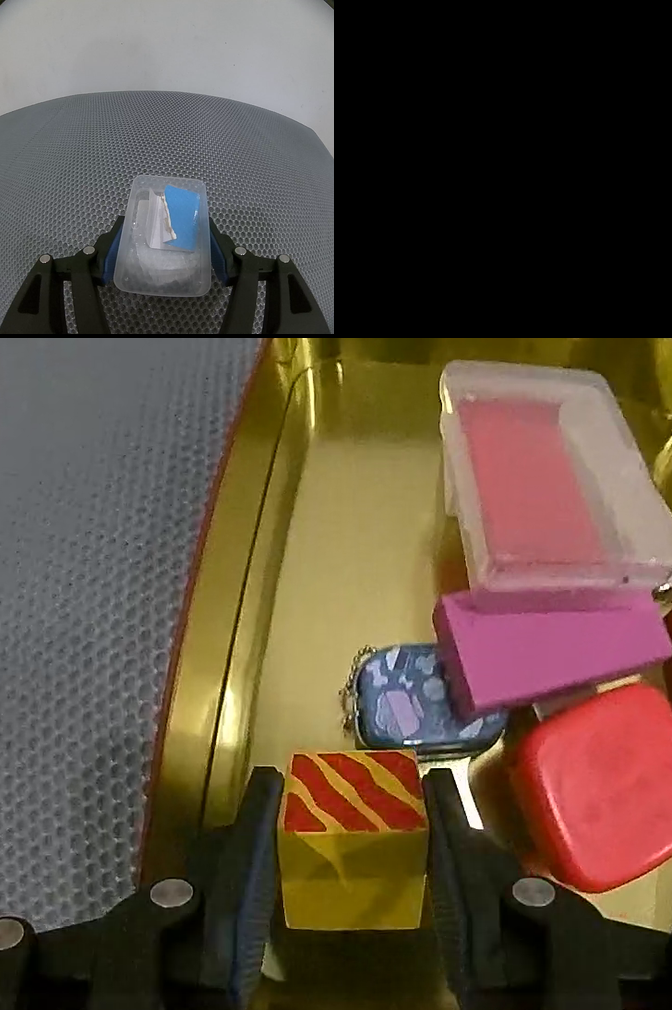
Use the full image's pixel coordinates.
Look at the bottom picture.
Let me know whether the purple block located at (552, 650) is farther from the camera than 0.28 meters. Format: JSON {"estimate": false}
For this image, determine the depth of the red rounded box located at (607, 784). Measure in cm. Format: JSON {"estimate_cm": 12.9}
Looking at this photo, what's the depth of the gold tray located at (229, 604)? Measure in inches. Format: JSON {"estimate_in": 6.9}
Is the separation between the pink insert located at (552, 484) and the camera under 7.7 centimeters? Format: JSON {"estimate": false}
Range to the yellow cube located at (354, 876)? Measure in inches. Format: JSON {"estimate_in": 4.4}
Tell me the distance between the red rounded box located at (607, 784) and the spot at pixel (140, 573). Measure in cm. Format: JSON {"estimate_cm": 17.5}
